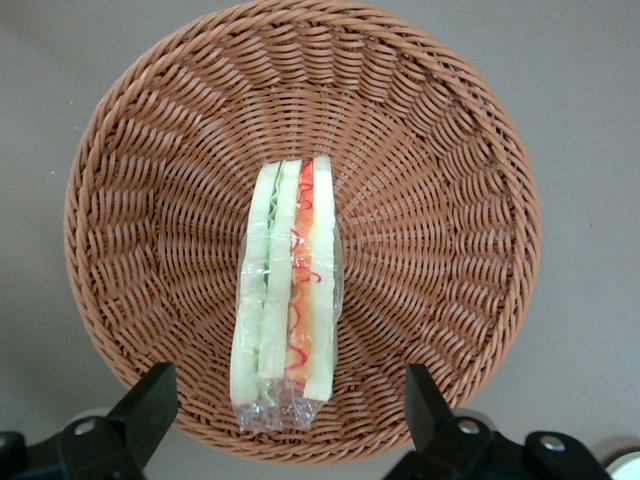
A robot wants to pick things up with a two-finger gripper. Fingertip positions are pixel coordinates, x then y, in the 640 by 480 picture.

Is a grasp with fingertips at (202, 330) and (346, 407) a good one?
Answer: Yes

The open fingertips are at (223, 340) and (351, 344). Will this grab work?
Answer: Yes

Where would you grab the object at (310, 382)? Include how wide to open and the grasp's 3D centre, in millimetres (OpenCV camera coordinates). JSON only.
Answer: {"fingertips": [[218, 277], [360, 273]], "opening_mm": 76, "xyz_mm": [-18, 16, 208]}

